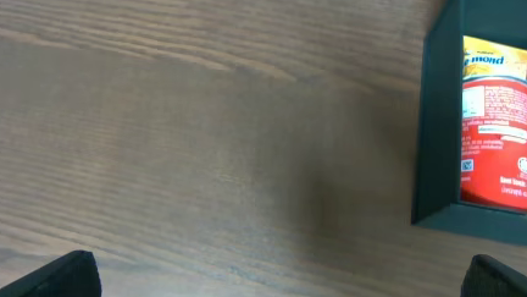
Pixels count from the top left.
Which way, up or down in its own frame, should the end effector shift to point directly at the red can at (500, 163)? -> It's down.
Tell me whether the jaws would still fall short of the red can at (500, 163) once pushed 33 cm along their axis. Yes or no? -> no
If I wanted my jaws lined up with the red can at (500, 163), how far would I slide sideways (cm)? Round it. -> About 15 cm right, I think.
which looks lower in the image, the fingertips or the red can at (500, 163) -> The fingertips are lower in the image.
